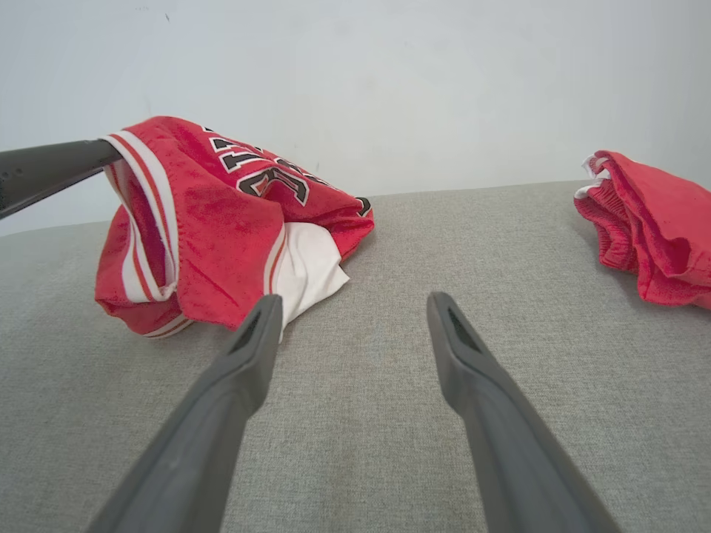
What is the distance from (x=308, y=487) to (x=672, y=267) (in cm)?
24.8

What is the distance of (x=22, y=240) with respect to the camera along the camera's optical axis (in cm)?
49.8

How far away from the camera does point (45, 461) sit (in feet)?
0.647

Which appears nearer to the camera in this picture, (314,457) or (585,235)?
(314,457)

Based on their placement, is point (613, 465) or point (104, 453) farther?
point (104, 453)

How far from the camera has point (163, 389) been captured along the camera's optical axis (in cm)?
22.6

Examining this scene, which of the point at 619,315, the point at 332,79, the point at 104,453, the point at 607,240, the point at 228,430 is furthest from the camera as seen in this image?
the point at 332,79

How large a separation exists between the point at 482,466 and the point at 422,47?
59.7cm

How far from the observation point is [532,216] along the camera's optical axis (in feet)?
1.152

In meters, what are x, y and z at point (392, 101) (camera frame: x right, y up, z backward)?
(0.058, 0.258, -0.577)

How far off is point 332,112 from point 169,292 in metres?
0.466

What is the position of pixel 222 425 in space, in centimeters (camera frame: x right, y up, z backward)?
(-2.7, -3.2, -7.1)

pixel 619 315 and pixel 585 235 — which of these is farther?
pixel 585 235

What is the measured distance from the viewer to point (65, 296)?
0.327 meters

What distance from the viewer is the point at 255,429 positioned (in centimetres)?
19.5

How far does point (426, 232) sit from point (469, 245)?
1.89 inches

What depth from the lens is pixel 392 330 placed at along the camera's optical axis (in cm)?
23.9

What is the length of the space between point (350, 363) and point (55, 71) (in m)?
0.730

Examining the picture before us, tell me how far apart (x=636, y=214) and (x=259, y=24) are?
0.553 m

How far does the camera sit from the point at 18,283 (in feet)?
1.204

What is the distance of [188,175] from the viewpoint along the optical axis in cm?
22.1

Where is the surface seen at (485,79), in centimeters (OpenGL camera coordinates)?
(19.6, 28.1, -54.8)

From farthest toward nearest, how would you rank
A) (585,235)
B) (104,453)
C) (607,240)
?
(585,235) > (607,240) > (104,453)
